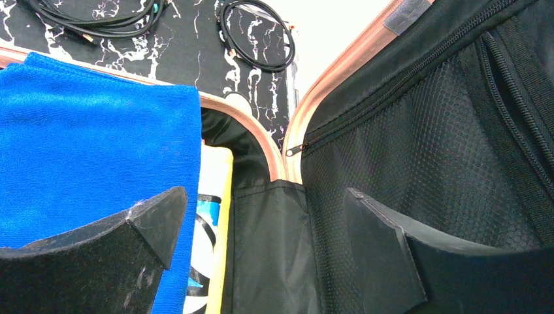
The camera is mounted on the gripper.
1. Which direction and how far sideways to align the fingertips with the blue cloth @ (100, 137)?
0.129 meters to the left, more or less.
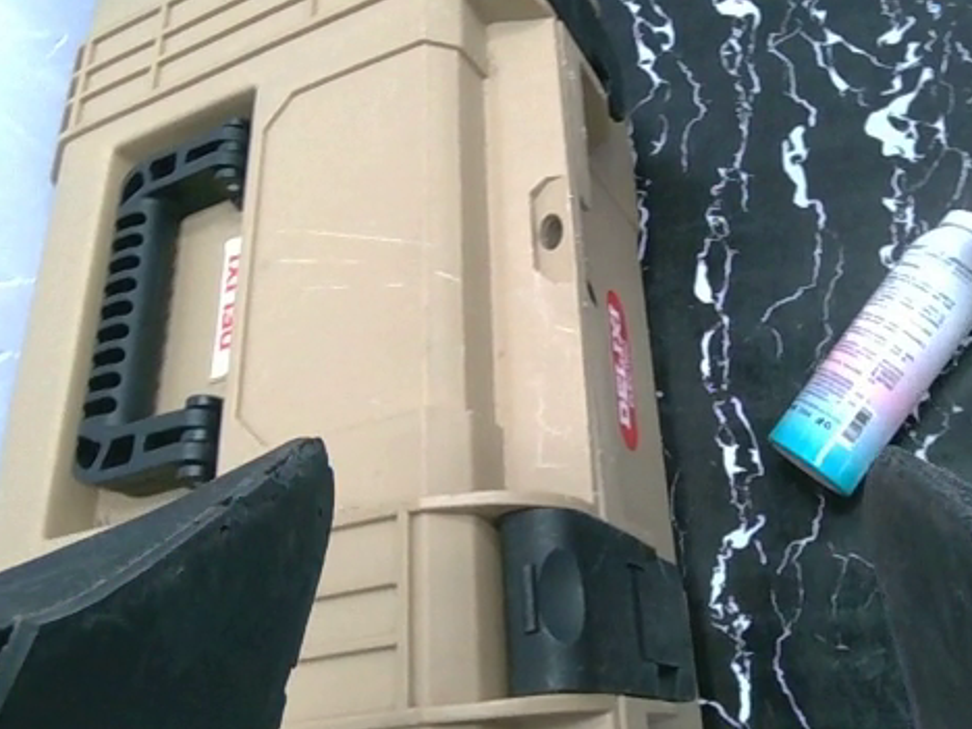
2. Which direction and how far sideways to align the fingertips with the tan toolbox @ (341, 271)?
0.085 meters to the left, more or less.
